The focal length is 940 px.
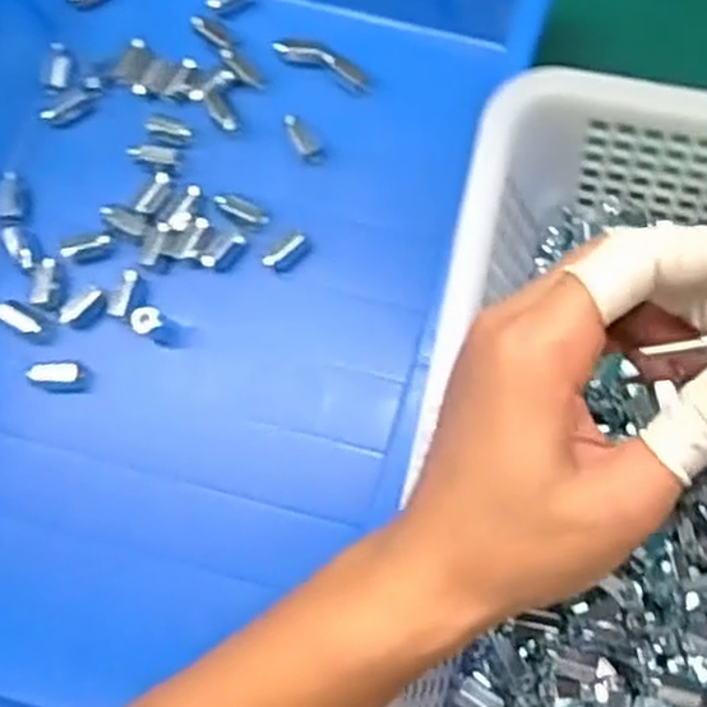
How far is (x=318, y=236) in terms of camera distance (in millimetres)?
439

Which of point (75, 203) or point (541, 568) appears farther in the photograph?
point (75, 203)

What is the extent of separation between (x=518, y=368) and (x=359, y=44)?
0.844ft

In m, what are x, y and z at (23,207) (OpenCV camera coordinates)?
(-0.147, -0.067, 0.461)

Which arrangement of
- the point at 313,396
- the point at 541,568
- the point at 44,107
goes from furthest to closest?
the point at 44,107 > the point at 313,396 > the point at 541,568

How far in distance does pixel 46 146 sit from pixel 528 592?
0.328m

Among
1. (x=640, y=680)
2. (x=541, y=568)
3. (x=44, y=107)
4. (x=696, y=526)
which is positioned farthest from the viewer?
(x=44, y=107)

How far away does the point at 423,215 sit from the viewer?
426 mm

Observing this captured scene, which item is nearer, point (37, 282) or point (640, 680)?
point (640, 680)

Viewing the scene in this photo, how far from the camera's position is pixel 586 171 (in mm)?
388

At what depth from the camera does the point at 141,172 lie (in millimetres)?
457

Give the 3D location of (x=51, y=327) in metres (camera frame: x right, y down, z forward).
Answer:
(-0.132, -0.012, 0.449)

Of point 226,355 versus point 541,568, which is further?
point 226,355

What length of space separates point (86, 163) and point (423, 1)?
0.566 ft

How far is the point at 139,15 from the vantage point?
1.571ft

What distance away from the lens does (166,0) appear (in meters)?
0.478

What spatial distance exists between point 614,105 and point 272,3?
0.637ft

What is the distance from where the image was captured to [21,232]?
458 millimetres

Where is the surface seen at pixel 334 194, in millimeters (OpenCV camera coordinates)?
(-7, -73, 442)

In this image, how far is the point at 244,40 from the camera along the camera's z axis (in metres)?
0.464

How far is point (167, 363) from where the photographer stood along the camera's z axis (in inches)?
17.44

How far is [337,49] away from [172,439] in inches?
7.74

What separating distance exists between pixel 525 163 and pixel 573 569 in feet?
0.587
